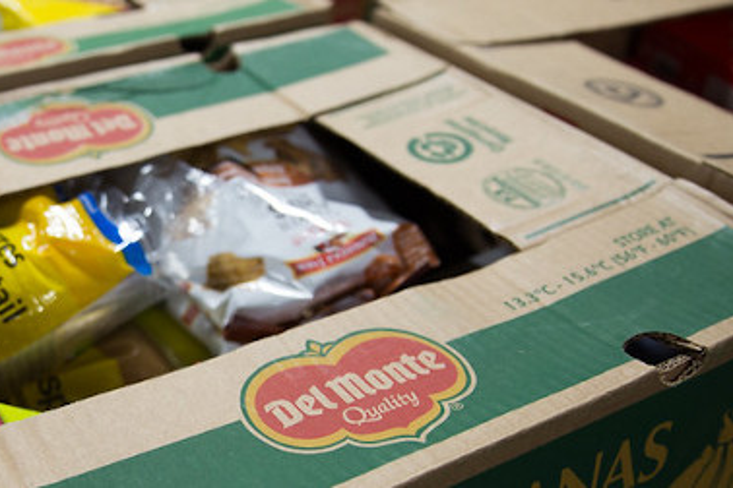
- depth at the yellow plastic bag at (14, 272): 74 cm
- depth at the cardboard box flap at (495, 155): 79 cm
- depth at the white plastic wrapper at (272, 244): 77 cm
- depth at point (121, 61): 88 cm
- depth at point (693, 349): 64 cm
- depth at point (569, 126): 81 cm
